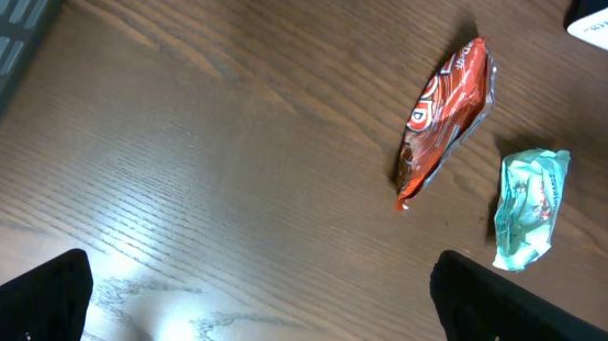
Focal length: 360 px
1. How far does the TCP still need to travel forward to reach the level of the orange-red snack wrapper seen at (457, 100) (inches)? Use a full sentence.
Along the gripper's pointing direction, the orange-red snack wrapper seen at (457, 100) lies ahead of the fingertips by 9.0in.
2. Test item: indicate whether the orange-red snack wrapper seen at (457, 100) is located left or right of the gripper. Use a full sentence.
Horizontally, the orange-red snack wrapper seen at (457, 100) is offset from the gripper to the right.
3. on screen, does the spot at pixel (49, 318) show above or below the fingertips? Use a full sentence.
The spot at pixel (49, 318) appears below the fingertips in the photo.
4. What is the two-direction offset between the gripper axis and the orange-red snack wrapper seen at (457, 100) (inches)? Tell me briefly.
It's 6.8in to the right and 1.2in down.
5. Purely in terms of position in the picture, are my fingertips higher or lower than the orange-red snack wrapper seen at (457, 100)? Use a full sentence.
In the picture, the fingertips appear lower than the orange-red snack wrapper seen at (457, 100).
